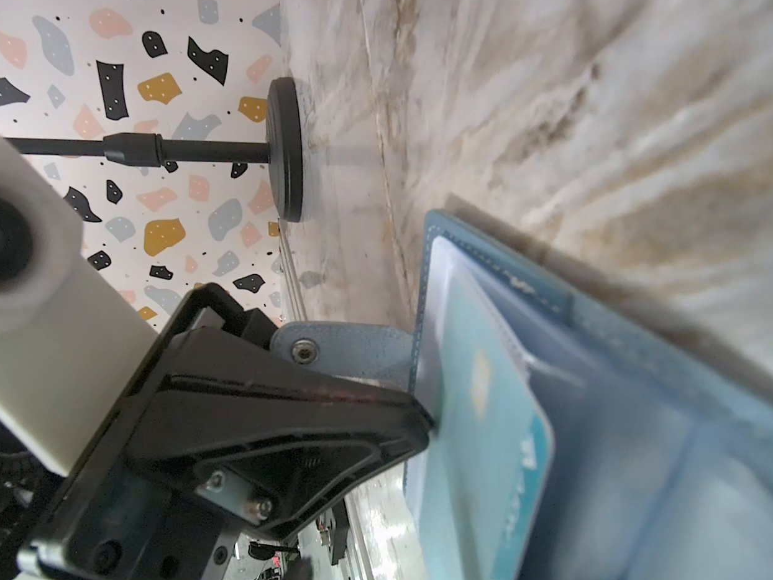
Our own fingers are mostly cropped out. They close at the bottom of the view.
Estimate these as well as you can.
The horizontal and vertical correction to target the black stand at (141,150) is 8.2 in to the left and 2.6 in up.
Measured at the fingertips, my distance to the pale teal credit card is 0.8 in.
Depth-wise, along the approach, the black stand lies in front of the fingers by 12.1 in.
